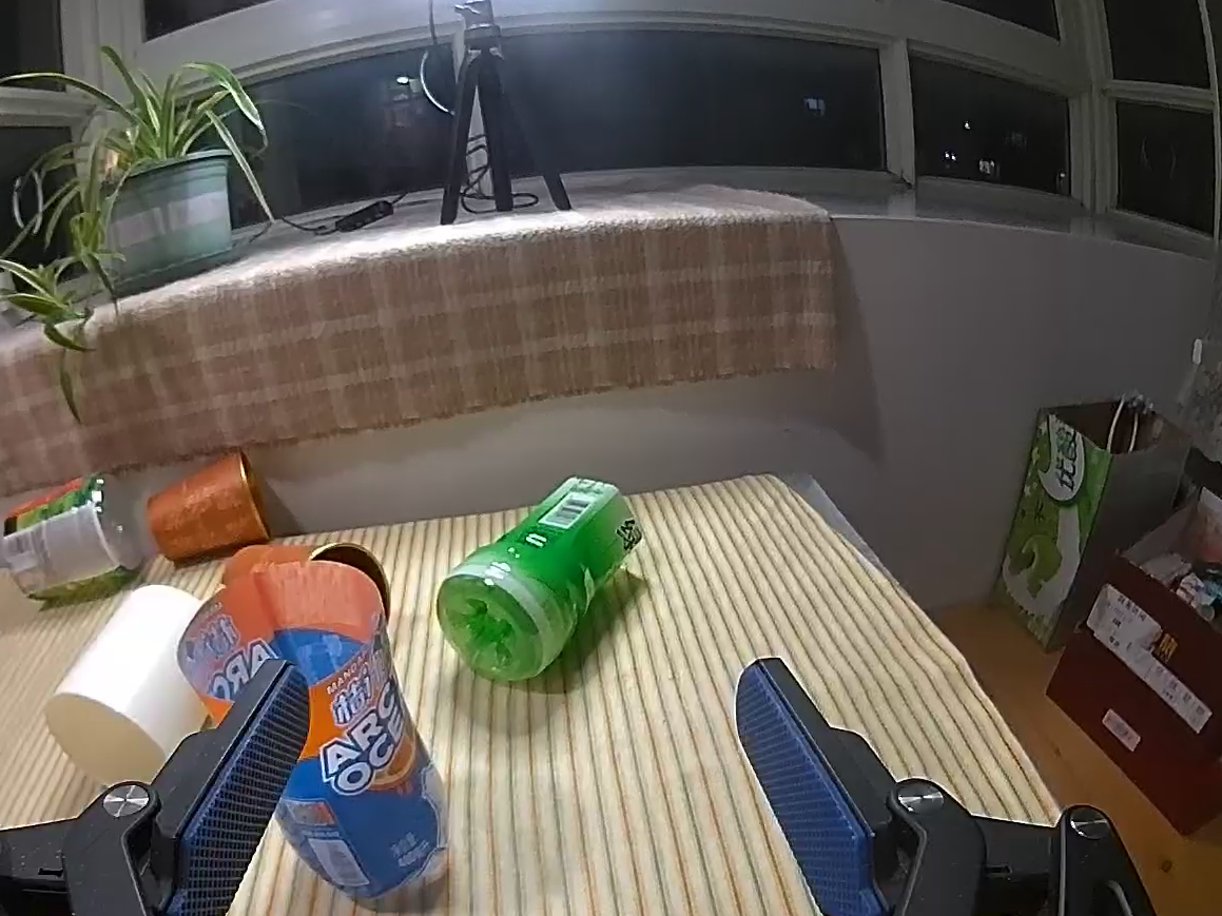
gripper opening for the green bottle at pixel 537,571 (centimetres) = 5.8
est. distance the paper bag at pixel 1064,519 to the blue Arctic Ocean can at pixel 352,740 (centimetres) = 68.7
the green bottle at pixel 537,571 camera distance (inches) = 12.0
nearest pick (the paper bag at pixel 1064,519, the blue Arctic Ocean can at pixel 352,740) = blue Arctic Ocean can
